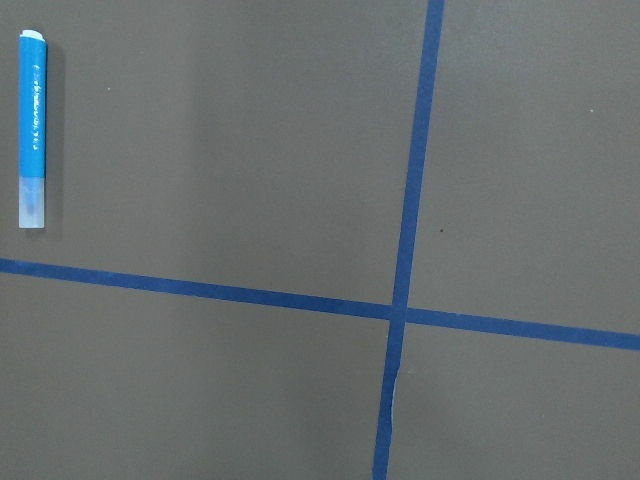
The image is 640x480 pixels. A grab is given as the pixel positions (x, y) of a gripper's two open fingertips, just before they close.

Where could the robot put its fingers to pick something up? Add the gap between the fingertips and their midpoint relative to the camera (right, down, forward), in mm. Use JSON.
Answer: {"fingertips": [[14, 130], [59, 131]], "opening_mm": 34, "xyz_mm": [-198, -75, 322]}

